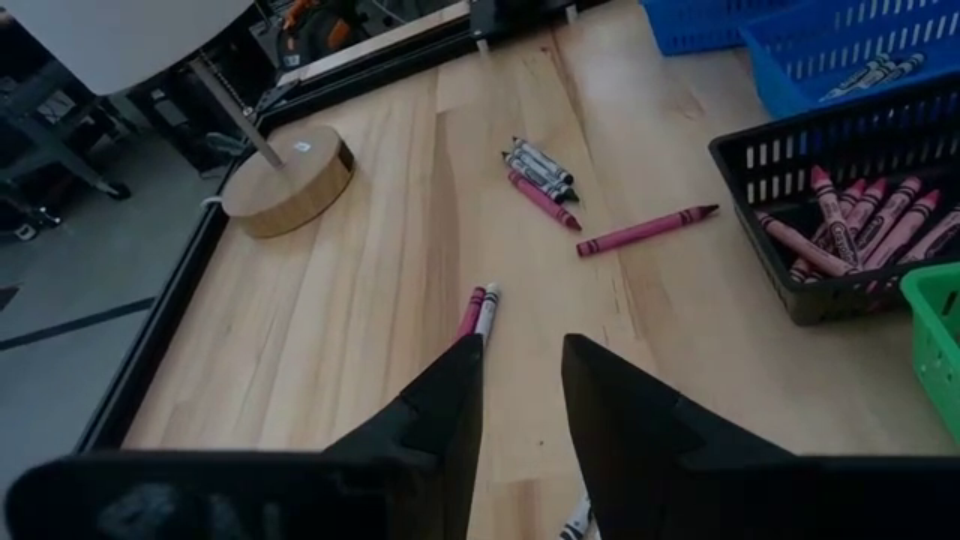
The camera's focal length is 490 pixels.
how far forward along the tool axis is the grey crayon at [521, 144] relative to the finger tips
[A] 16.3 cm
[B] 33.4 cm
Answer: B
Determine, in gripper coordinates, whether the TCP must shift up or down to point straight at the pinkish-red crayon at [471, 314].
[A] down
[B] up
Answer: A
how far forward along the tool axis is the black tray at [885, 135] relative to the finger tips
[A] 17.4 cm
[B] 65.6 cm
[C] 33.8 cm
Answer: A
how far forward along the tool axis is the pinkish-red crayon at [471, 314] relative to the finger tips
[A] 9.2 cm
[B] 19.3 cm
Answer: B
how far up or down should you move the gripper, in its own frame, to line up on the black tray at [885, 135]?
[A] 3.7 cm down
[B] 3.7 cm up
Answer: B
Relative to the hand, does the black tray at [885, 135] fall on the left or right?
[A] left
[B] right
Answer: B
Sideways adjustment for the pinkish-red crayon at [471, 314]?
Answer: 1.8 cm to the left.
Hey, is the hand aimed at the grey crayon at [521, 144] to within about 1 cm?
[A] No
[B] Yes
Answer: A
